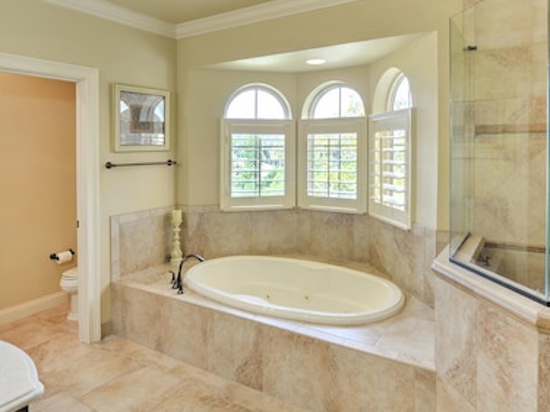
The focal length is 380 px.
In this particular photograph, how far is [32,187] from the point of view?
360 cm

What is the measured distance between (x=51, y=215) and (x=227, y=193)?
5.51 ft

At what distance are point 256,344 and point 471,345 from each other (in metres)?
1.28

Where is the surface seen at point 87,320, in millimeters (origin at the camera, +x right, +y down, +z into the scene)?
(-1397, 838, 3083)

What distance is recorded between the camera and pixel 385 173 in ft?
9.57

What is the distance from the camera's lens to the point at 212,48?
125 inches

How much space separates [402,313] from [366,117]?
1608mm

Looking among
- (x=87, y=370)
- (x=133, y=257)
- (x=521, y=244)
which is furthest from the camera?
(x=133, y=257)

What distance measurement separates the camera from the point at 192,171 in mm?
3484

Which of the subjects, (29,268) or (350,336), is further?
(29,268)

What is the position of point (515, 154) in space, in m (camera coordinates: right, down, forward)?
(1.36, -0.30, 2.04)

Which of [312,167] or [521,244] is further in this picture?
[312,167]

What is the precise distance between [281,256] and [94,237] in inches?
61.3

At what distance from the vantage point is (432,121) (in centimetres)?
229

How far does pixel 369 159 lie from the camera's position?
319cm

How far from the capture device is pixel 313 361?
87.1 inches

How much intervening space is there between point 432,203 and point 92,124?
2.47 m

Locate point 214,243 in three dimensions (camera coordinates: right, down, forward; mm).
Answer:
(-542, 320, 3596)

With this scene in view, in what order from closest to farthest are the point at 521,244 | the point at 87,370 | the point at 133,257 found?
the point at 521,244 < the point at 87,370 < the point at 133,257

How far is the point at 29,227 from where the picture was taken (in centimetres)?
362

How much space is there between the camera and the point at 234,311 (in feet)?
8.37

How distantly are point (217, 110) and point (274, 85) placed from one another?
0.59m

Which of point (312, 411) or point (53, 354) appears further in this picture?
point (53, 354)
